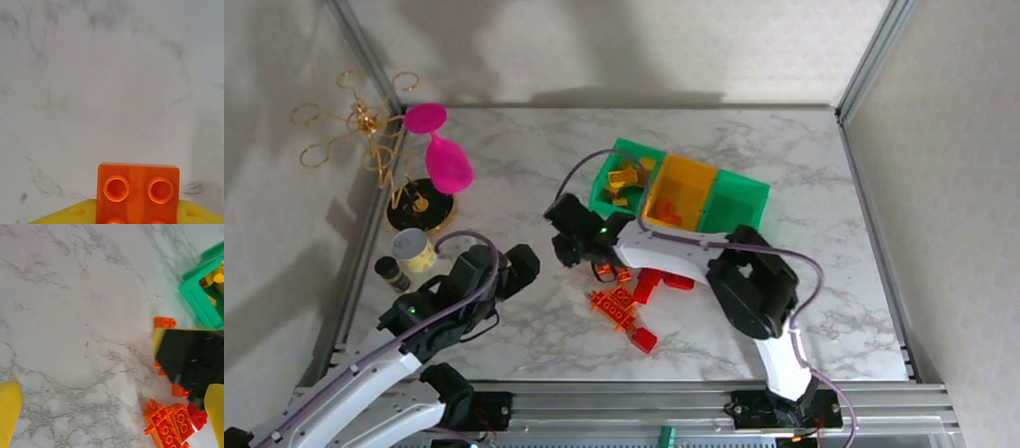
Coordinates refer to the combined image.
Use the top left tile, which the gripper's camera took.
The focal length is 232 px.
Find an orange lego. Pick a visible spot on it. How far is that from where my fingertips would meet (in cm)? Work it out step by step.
Where the fingertips would meet: at (135, 214), depth ≈ 9.3 cm
Orange lego: at (137, 209), depth ≈ 8.3 cm
Forward = object depth - fingertip depth = 8.3 - 9.3 = -1.0 cm
Right of the fingertips ≈ 0.1 cm
Down from the fingertips ≈ -0.6 cm
Total distance = sqrt(forward^2 + right^2 + down^2) = sqrt((-1.0)^2 + 0.1^2 + (-0.6)^2) = 1.2 cm
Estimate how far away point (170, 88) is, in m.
0.158
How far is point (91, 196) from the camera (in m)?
0.155
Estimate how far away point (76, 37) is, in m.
0.173
